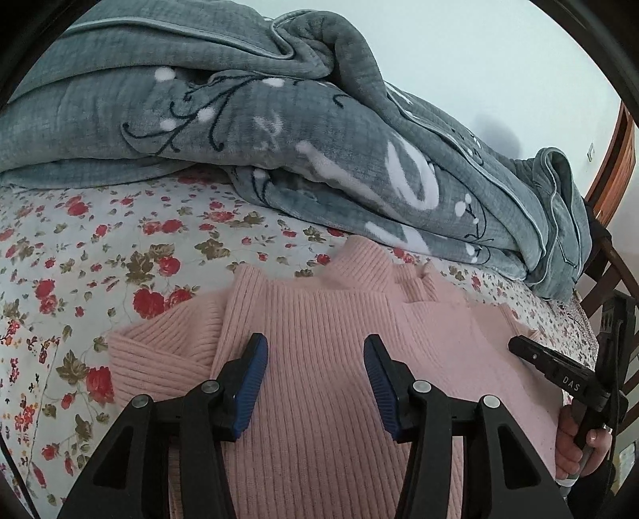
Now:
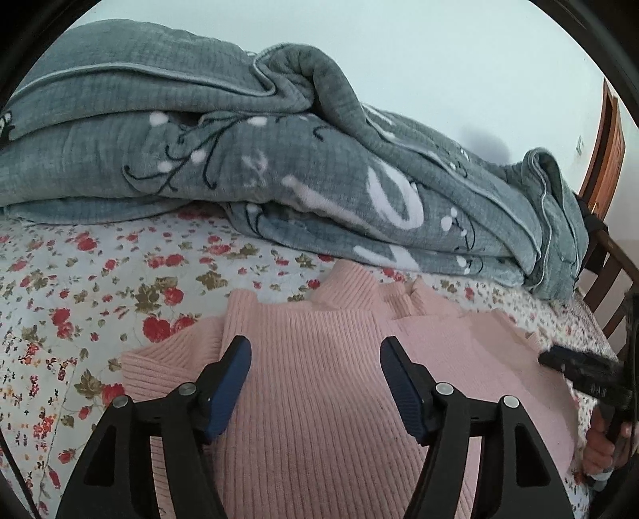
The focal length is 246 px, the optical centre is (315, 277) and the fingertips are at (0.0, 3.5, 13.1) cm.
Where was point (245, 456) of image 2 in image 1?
[249, 458]
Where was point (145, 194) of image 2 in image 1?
[144, 155]
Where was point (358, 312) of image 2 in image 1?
[371, 293]
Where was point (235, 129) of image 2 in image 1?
[249, 88]
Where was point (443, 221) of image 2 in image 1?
[457, 206]
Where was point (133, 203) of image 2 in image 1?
[130, 165]
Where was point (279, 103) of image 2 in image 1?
[297, 67]
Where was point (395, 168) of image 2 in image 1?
[414, 146]
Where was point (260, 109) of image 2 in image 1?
[277, 71]
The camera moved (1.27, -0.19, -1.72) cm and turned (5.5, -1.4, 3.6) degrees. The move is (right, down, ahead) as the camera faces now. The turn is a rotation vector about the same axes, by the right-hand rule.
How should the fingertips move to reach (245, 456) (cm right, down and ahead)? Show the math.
Match in image 1: (249, 458)
Lens distortion: significant, but it mostly cancels in the depth
Without the rotation = (249, 458) rotated by (-5.5, 1.4, -3.6) degrees = (263, 500)
Shift in y = 500 − 456 = 44 px
Pixels from centre = 500 − 277 = 223 px
Depth = (focal length × move down − pixels from centre × move ahead) / shift = (246 × (-0.19) − 223 × (-1.72)) / 44 = (-46.74 − (-383.56)) / 44 = 336.82 / 44 = 7.7 cm
Right of the camera ≈ -2.8 cm
Down from the camera ≈ 7.2 cm
From the fingertips = (right, down, depth) − fingertips = (-2.8, 7.2, 7.7) − (0.0, 3.5, 13.1) = (-2.8, 3.7, -5.4) cm
Between the fingers? no
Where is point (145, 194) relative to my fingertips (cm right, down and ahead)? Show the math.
Match in image 1: (144, 155)
Lens distortion: too large to triangulate
Depth ≈ 20.3 cm
Right of the camera ≈ -18.0 cm
Down from the camera ≈ -8.8 cm
From the fingertips = (right, down, depth) − fingertips = (-18.0, -8.8, 20.3) − (0.0, 3.5, 13.1) = (-18.0, -12.3, 7.2) cm
Between the fingers? no
